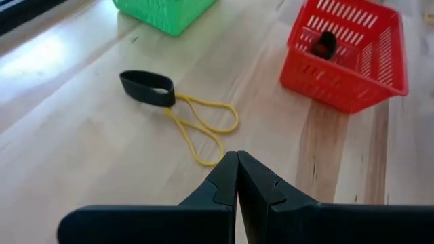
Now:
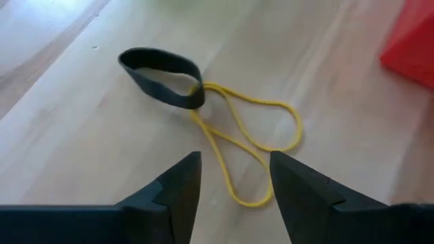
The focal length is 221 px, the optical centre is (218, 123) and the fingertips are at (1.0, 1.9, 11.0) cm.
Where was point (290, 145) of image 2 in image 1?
[231, 128]
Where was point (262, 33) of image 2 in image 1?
[210, 67]
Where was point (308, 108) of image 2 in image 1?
[241, 108]
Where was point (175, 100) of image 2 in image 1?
[157, 99]
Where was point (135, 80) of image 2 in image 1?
[127, 92]
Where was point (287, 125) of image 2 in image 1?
[228, 117]
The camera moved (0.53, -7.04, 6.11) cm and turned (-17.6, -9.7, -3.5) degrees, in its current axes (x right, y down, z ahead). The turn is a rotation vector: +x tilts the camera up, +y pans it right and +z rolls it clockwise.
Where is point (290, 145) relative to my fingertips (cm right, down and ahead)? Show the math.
Same point in image 1: (231, 128)
Lens distortion: small
Corrected for the turn = (231, 128) rotated by (17.6, 9.7, 3.5) degrees = (273, 60)
Parallax in y = 60 - 145 = -85 px
Pixels from centre = 60 - 123 = -63 px
Depth = (focal length × move down - pixels from centre × move ahead) / parallax = (221 × (-7.04) - (-63) × 6.11) / (-85) = (-1555.84 - (-384.93)) / (-85) = -1170.91 / (-85) = 13.8 cm
Right of the camera = (x - centre x) × depth / focal length = (290 - 218) × 13.8 / 221 = 4.5 cm
Down from the camera = (y - centre y) × depth / focal length = (145 - 123) × 13.8 / 221 = 1.4 cm
Offset = (right, down, depth) - fingertips = (4.5, 1.4, 13.8) - (1.0, 1.9, 11.0) = (3.5, -0.5, 2.8) cm
Is that point where the fingertips would close? no
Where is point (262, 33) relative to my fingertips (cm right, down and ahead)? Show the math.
Same point in image 1: (210, 67)
Lens distortion: small
Corrected for the turn = (210, 67) rotated by (17.6, 9.7, 3.5) degrees = (256, -15)
Parallax in y = -15 - 33 = -48 px
Pixels from centre = -15 - 123 = -138 px
Depth = (focal length × move down - pixels from centre × move ahead) / parallax = (221 × (-7.04) - (-138) × 6.11) / (-48) = (-1555.84 - (-843.18)) / (-48) = -712.66 / (-48) = 14.8 cm
Right of the camera = (x - centre x) × depth / focal length = (262 - 218) × 14.8 / 221 = 2.9 cm
Down from the camera = (y - centre y) × depth / focal length = (33 - 123) × 14.8 / 221 = -6.0 cm
Offset = (right, down, depth) - fingertips = (2.9, -6.0, 14.8) - (1.0, 1.9, 11.0) = (1.9, -7.9, 3.8) cm
Is that point where the fingertips would close? no
